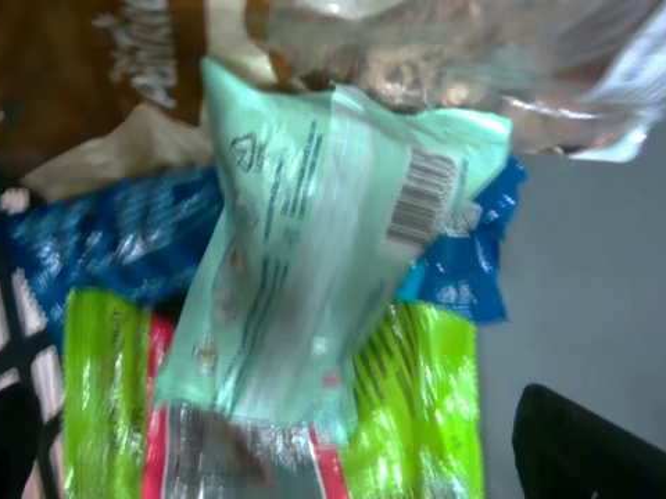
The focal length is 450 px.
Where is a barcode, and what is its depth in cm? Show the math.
Position in the image: (425, 196)
Edges: (408, 246), (437, 156)
Apparent size = √((437 - 408)² + (246 - 156)²) = 95 px
Real size ≈ 2.5 cm
Distance = focal length × real size / apparent size = 450 × 2.5 / 95 = 11.8 cm
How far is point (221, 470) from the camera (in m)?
0.15
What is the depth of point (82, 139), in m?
0.14
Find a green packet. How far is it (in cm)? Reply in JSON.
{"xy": [347, 175], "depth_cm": 11.6}
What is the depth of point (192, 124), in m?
0.14
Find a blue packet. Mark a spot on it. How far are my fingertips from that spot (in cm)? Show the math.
Where the fingertips would meet: pixel (265, 410), depth ≈ 9.5 cm
Blue packet: pixel (117, 240), depth ≈ 16.0 cm
Forward = object depth - fingertip depth = 16.0 - 9.5 = 6.5 cm
Right of the fingertips ≈ -5.3 cm
Down from the fingertips ≈ -3.8 cm
Distance = √(forward² + right² + down²) = √(6.5² + (-5.3)² + (-3.8)²) = 9.2 cm
